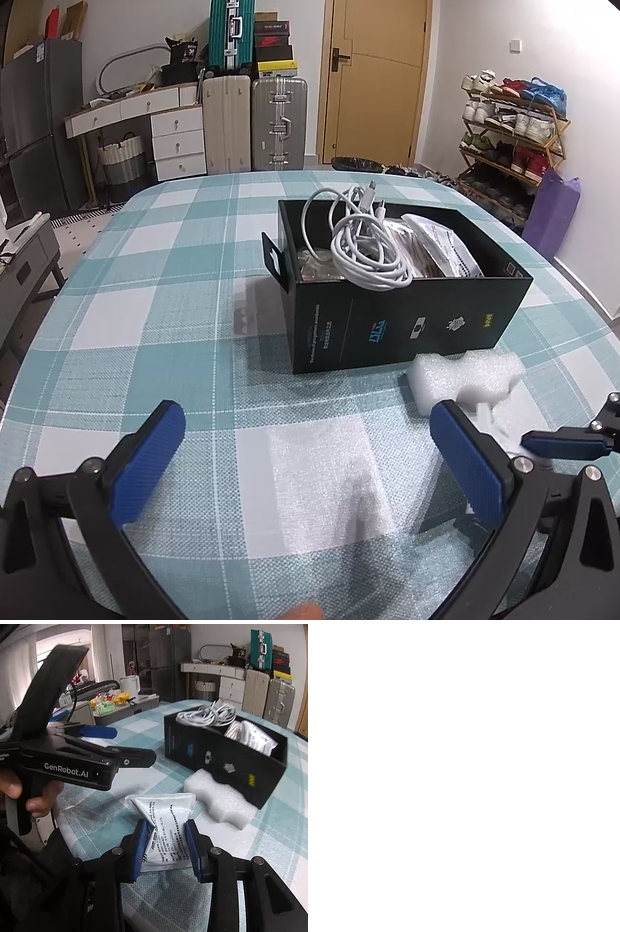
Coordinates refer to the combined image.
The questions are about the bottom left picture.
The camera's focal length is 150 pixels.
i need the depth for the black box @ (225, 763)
16.5 cm
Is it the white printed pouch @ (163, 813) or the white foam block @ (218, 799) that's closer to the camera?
the white printed pouch
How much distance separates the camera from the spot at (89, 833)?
15.0 cm
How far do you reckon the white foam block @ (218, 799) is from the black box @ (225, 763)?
4.8 cm
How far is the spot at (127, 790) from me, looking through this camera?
19.8 cm
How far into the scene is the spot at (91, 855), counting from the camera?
12.8 cm
